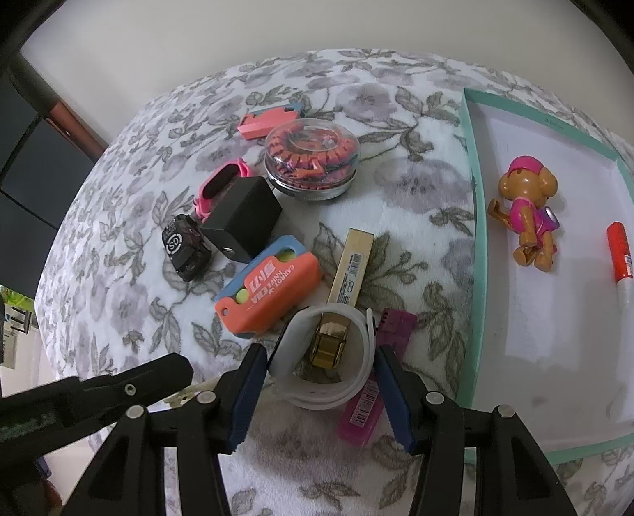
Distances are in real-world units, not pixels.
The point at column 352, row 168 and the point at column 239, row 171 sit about 113 mm from each other.
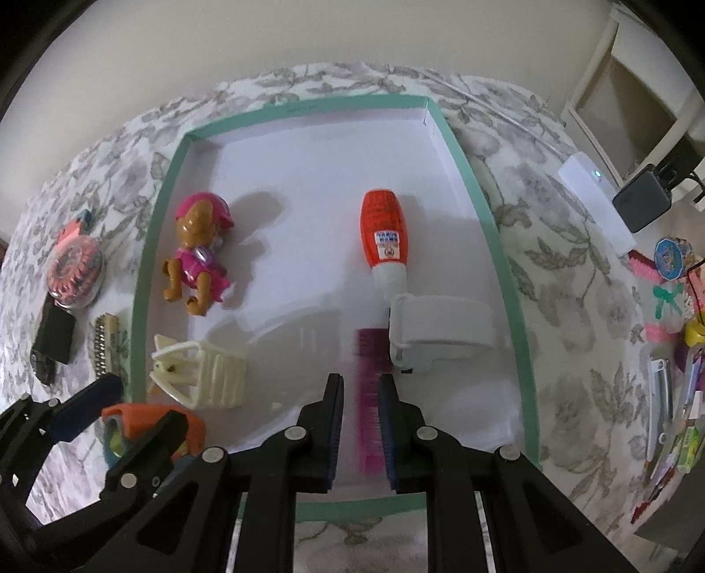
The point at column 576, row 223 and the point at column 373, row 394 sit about 241 mm from each other.
